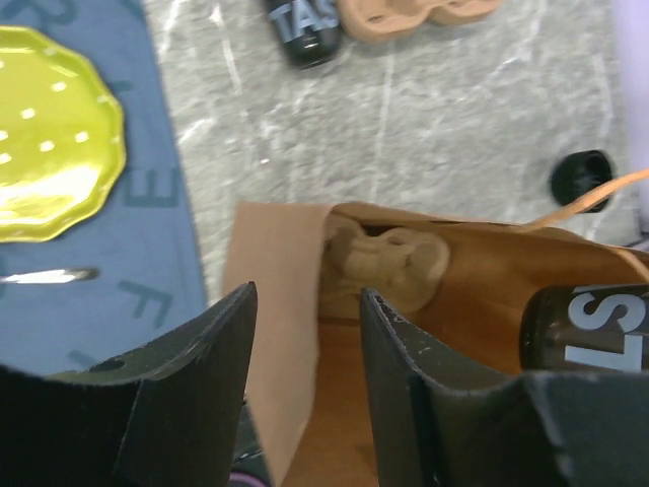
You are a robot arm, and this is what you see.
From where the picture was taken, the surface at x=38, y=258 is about 383 mm away.
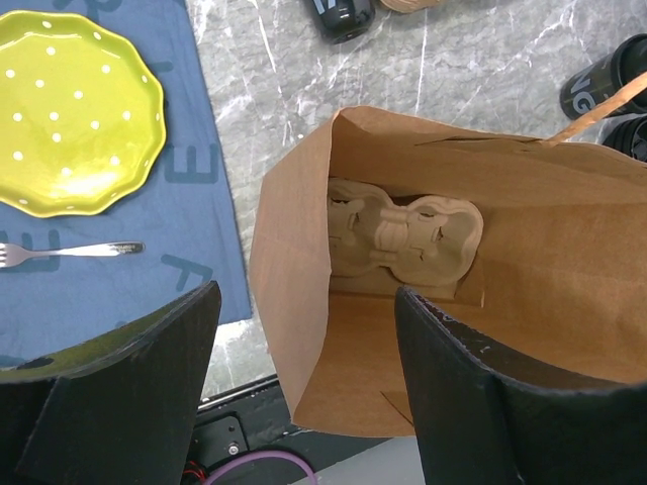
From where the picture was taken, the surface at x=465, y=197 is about 419 mm away.
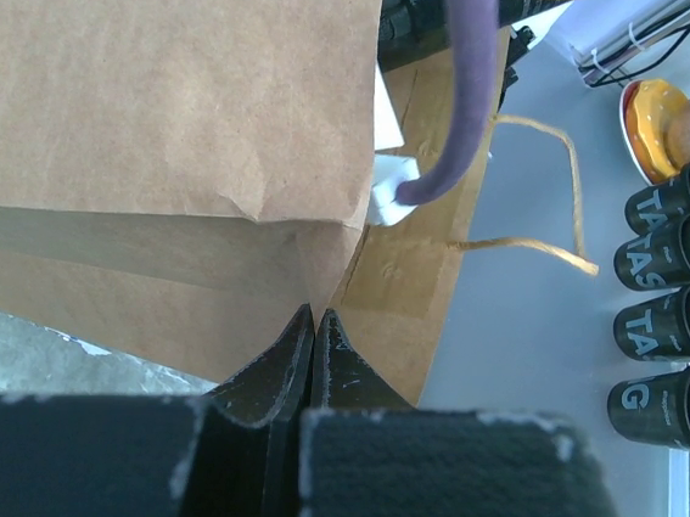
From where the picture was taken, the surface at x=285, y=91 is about 119 mm away.
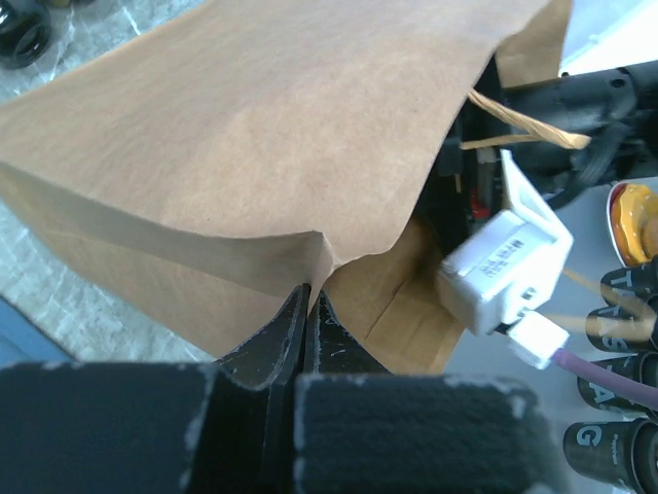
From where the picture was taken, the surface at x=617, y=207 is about 699 mm away.
